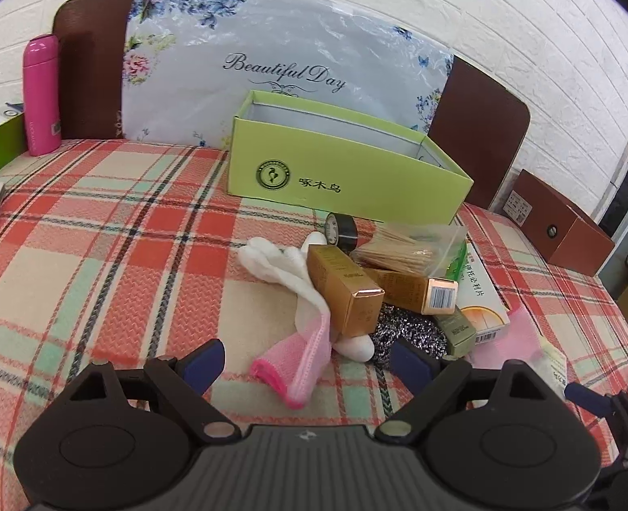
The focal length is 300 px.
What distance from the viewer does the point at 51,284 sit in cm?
16.6

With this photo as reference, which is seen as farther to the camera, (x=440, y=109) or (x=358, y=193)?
(x=440, y=109)

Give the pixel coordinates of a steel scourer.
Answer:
[408,335]

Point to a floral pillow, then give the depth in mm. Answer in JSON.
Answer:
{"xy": [279, 65], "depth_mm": 356}

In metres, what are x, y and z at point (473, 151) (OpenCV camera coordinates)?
(0.288, -0.191, 0.466)

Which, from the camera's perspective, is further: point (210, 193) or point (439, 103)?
point (439, 103)

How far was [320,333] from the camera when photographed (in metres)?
0.158

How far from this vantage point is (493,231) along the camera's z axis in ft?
1.467

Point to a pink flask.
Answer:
(41, 97)

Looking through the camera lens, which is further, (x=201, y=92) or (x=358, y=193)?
(x=201, y=92)

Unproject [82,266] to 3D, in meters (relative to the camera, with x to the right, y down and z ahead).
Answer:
(-0.187, 0.007, 0.189)

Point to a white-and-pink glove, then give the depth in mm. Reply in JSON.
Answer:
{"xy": [317, 339], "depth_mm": 156}

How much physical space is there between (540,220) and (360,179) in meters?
0.418

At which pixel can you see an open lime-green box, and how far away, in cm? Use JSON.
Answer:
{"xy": [343, 174], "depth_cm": 30.7}

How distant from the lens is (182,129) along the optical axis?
39.9 centimetres

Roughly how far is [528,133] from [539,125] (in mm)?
37

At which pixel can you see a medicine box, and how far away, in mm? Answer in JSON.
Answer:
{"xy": [480, 307], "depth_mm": 224}

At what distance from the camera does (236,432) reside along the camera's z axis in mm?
59

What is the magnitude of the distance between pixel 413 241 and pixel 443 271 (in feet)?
0.142

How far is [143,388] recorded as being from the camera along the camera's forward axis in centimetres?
7.6

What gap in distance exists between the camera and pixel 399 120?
42.6 centimetres

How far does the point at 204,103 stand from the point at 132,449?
44.2 centimetres

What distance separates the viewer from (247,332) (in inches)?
7.72
